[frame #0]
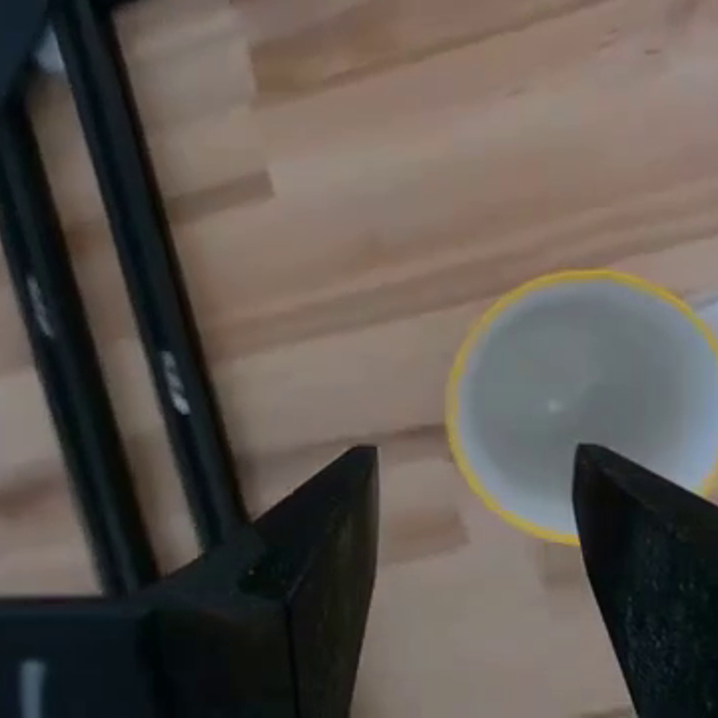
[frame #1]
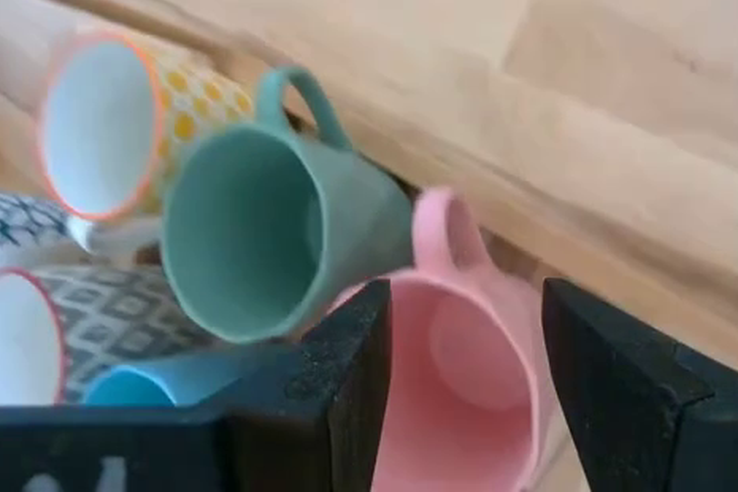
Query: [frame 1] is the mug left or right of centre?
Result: left
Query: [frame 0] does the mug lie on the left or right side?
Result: right
